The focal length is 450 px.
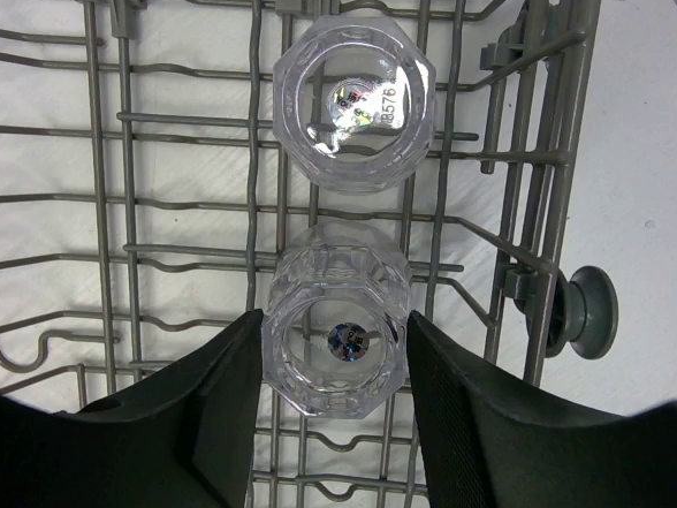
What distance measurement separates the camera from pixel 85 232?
213mm

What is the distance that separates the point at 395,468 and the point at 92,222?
19.5cm

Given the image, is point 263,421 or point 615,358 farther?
point 615,358

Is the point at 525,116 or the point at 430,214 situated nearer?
the point at 525,116

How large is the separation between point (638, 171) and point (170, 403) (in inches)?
8.74

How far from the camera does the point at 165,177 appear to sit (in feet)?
0.678

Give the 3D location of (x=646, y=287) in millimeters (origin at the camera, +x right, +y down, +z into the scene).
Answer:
(150, 16, 219)

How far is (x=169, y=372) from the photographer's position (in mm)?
91

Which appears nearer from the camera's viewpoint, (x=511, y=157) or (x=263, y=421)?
(x=263, y=421)

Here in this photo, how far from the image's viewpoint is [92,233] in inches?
8.40

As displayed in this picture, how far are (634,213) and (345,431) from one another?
0.176 m

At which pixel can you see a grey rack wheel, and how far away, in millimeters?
(590, 302), 133 millimeters

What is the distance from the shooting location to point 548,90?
12.3 centimetres

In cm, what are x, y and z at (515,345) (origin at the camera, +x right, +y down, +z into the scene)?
(8.7, 4.5, 22.3)

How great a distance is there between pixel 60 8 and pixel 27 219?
9.5 cm

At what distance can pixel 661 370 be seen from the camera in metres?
0.228

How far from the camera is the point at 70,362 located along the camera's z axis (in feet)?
0.744

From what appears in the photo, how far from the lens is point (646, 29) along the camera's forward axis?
19.5 cm
